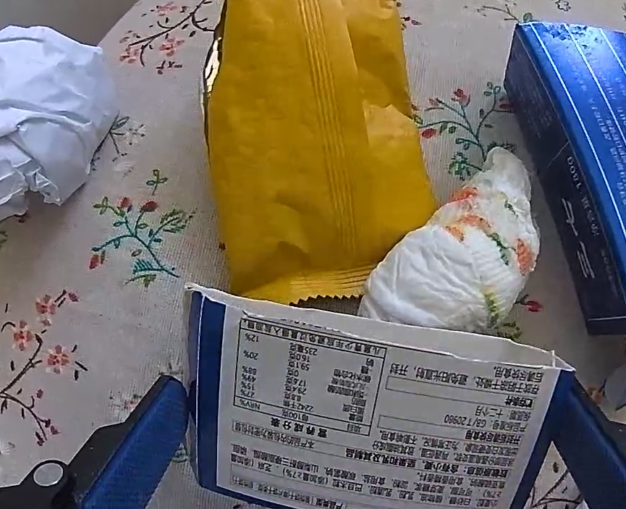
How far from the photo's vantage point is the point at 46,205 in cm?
15.5

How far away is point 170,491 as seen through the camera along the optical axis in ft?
0.415

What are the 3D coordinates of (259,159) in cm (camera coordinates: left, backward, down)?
(1.6, -13.2, -2.8)

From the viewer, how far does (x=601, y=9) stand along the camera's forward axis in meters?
0.178

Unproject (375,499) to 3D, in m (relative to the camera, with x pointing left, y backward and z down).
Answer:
(-0.014, -0.100, 0.062)

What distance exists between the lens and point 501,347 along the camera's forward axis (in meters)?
0.095

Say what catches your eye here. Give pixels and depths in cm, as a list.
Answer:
- torn blue-and-white carton (370, 423): 9.7 cm
- blue box (616, 177): 11.2 cm
- yellow snack bag (312, 134): 13.0 cm
- white paper ball (15, 127): 11.0 cm
- crumpled printed tissue (457, 250): 12.0 cm

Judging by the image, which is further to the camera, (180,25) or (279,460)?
(180,25)

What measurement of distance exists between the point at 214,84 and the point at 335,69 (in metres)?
0.039

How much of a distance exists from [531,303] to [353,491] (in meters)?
0.090

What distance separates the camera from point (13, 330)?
0.142m

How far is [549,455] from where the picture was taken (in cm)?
12.7

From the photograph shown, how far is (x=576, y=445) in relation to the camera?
0.268ft

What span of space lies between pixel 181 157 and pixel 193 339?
82mm

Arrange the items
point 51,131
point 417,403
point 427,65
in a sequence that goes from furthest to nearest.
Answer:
point 427,65 → point 51,131 → point 417,403

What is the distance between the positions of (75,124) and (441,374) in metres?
0.135

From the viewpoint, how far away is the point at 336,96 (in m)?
0.128

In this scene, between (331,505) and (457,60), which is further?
(457,60)
